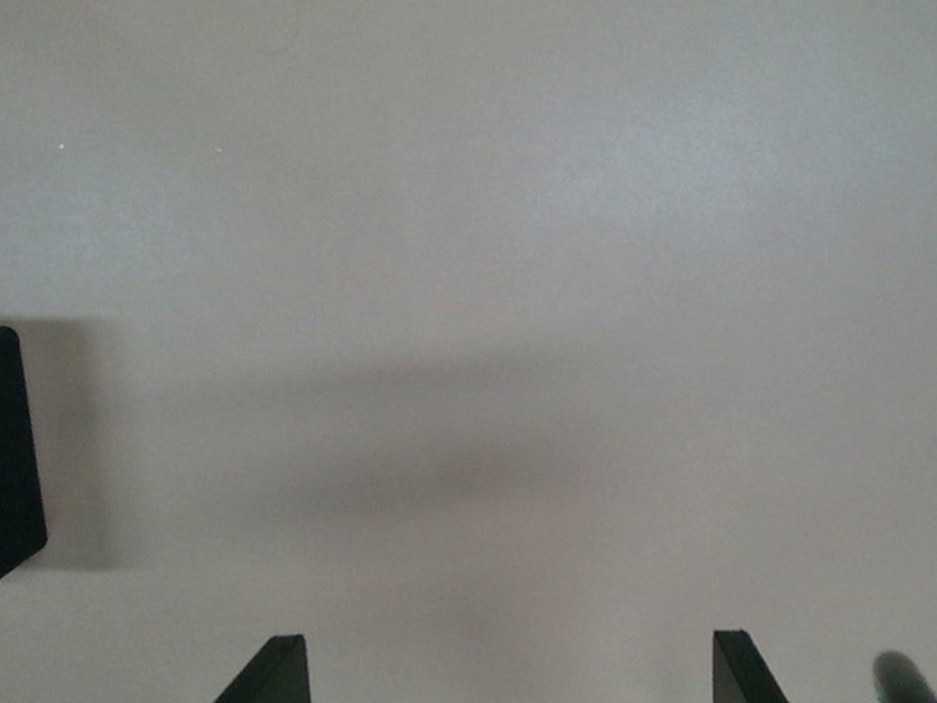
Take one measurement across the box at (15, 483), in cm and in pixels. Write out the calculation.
Real size ~ 21.8 cm
Endpoints: (15, 334), (15, 568)
Apparent size = 568 - 334 = 234 px
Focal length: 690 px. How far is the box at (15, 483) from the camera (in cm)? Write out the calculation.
Distance from the camera = focal length * real size / apparent size = 690 * 21.8 / 234 = 64.3 cm
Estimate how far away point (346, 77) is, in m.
0.59
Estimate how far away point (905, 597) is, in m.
0.68
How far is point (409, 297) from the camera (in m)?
0.63
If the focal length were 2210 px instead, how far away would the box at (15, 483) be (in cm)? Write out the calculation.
Distance from the camera = focal length * real size / apparent size = 2210 * 21.8 / 234 = 205.9 cm
